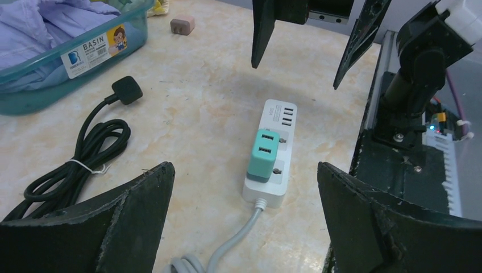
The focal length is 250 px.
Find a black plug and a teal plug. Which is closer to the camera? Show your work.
Black plug: at (128, 92), depth ≈ 36.2 cm
Teal plug: at (263, 153), depth ≈ 24.8 cm
Depths: 24.8 < 36.2
Closer: teal plug
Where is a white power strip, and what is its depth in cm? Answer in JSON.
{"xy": [280, 111], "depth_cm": 35.8}
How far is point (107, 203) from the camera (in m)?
0.084
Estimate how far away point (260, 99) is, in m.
0.419
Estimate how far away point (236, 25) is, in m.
0.598
